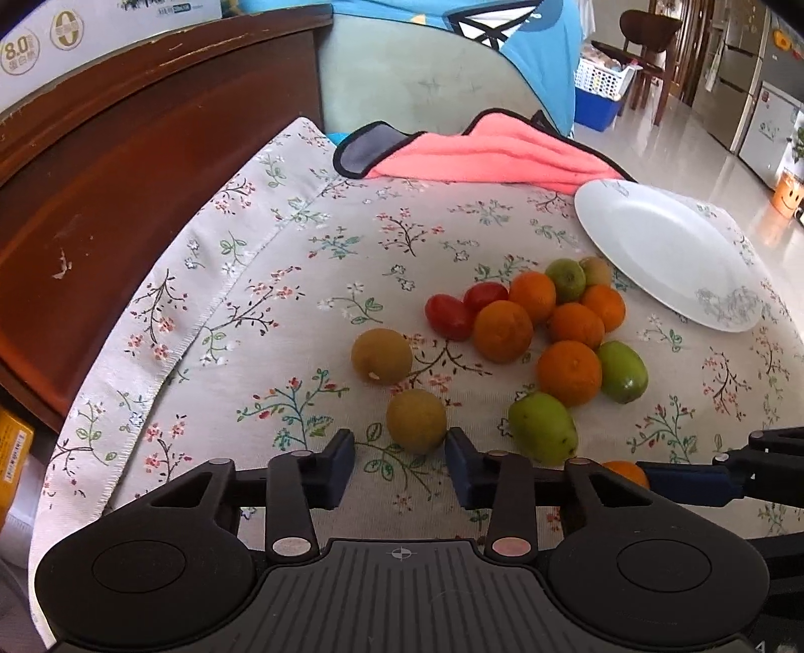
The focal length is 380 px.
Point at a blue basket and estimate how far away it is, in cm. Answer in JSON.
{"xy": [598, 106], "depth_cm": 128.3}
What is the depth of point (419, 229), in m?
0.271
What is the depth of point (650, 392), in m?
0.183
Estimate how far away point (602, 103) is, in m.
1.262
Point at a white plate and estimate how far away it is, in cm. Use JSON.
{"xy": [664, 251], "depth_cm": 26.4}
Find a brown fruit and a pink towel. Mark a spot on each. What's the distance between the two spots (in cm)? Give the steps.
Brown fruit: pixel (416, 421), depth ≈ 15.4 cm
Pink towel: pixel (503, 156), depth ≈ 32.1 cm
Gap across the image ≈ 23.3 cm
Depth gap = 32.1 − 15.4 = 16.7 cm
Straight-line distance = √(gap across the image² + depth gap²) = √(23.3² + 16.7²) = 28.7 cm
